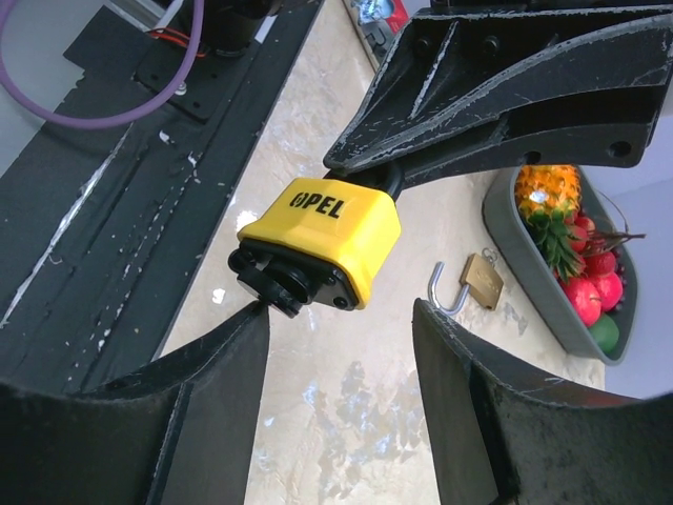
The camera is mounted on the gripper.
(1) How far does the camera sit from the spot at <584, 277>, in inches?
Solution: I'd estimate 25 in.
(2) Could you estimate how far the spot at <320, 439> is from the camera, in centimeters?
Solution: Looks like 38 cm.
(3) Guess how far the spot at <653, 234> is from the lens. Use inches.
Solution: Looks like 30 in.
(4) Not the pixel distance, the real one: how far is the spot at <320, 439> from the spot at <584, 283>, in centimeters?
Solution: Around 46 cm.
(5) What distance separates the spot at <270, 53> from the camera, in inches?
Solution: The depth is 18 in.
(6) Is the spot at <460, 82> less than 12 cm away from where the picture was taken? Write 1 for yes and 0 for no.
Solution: 0
